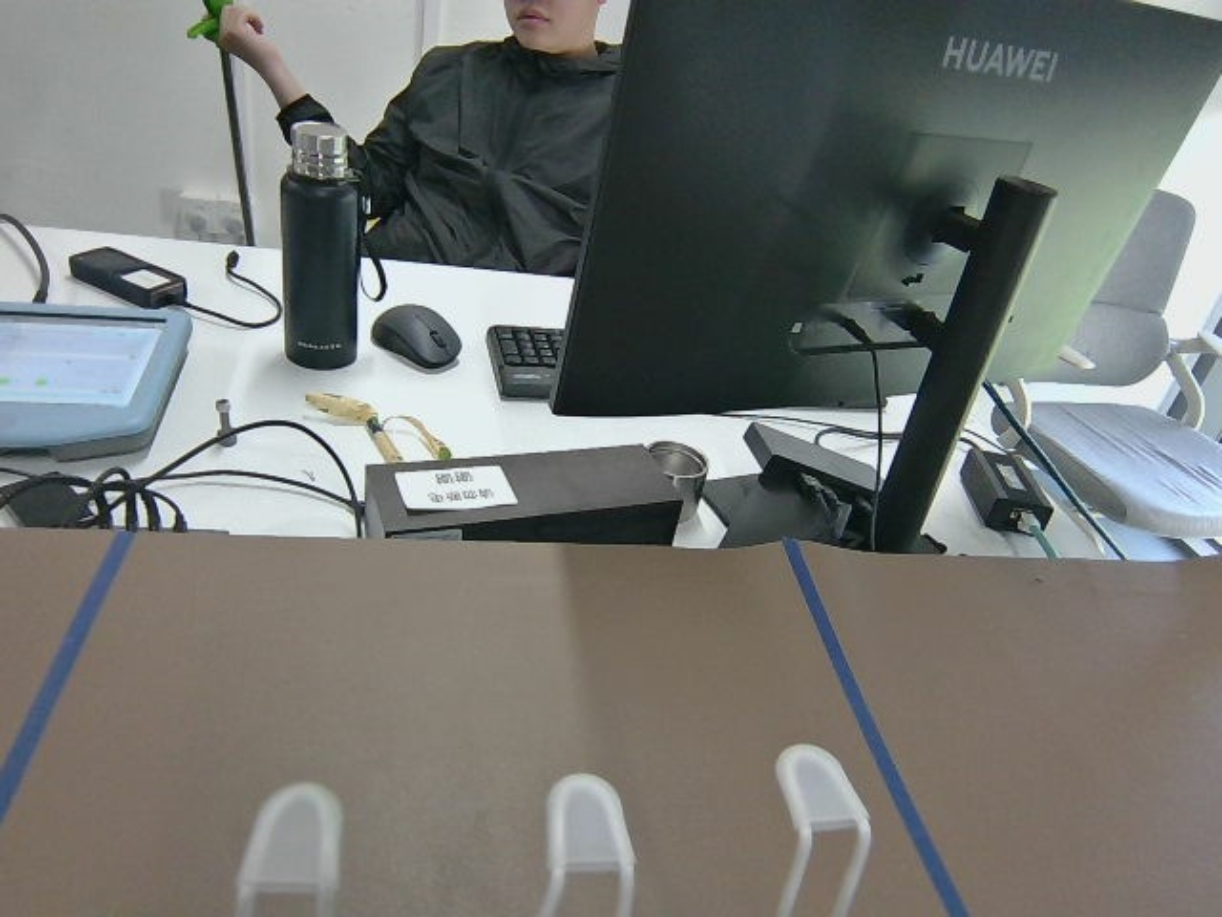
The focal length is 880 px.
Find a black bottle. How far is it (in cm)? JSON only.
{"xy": [319, 199], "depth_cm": 79.2}
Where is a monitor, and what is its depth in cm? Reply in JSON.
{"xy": [795, 142], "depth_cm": 54.8}
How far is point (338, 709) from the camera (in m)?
0.42
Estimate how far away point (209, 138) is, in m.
2.13
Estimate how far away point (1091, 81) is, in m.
0.62
